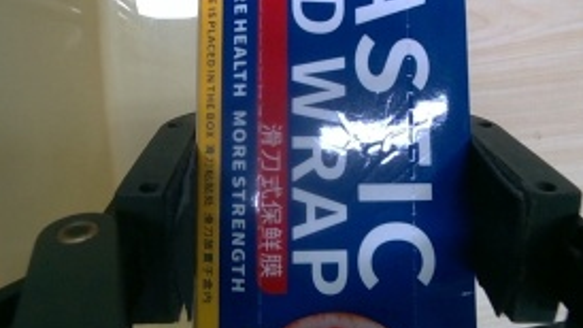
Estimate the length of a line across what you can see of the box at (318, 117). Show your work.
Physical span ≈ 5.4 cm
Edges: (198, 117), (469, 117)
Span in the image = 469 − 198 = 271 px
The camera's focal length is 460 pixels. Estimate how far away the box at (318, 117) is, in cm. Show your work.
Distance from the camera = focal length × physical span ÷ span in the image = 460 × 5.4 ÷ 271 = 9.2 cm
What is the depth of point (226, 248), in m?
0.085
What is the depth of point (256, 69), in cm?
8.9
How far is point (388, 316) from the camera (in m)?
0.086
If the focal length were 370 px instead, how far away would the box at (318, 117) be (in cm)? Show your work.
Distance from the camera = focal length × physical span ÷ span in the image = 370 × 5.4 ÷ 271 = 7.4 cm
